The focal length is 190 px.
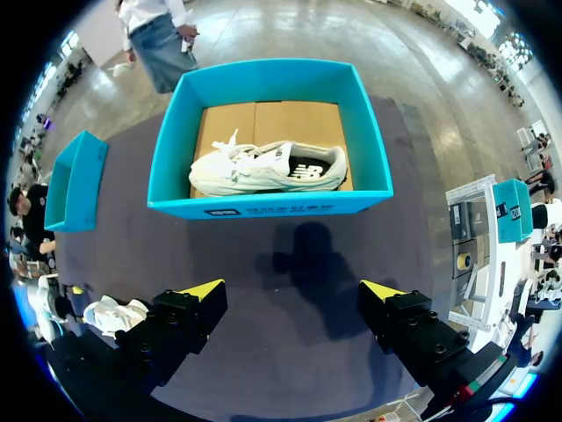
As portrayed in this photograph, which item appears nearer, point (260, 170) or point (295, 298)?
point (260, 170)

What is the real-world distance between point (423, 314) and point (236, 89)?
0.48 meters

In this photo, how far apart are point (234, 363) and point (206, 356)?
68 mm

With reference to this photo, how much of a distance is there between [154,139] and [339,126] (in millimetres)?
499

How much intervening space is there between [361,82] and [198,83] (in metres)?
0.35

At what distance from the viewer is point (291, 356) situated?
32.3 centimetres

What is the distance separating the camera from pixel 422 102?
4.643 ft

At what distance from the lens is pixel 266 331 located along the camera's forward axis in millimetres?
330

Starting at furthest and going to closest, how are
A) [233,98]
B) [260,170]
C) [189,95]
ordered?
[233,98], [189,95], [260,170]

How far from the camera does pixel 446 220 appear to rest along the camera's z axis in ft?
1.29

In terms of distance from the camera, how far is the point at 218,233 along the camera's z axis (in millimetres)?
354

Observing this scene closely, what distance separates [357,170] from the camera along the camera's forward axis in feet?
1.14

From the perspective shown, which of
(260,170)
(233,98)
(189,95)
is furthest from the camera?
(233,98)

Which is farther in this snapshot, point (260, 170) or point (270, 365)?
point (270, 365)

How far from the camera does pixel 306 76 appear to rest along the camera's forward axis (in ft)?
1.04

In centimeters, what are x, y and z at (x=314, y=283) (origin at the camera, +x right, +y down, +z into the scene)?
(4.3, 13.4, 35.1)

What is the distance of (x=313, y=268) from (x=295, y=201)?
16.8 centimetres

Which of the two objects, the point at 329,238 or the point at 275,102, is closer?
the point at 329,238

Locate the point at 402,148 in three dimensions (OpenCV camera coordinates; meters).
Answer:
(0.292, -0.182, 0.409)

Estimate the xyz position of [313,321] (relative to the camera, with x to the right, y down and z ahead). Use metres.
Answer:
(0.043, 0.218, 0.339)

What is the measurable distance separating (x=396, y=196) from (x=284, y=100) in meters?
0.36

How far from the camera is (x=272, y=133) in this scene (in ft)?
1.27

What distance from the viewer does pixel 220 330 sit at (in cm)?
32.4
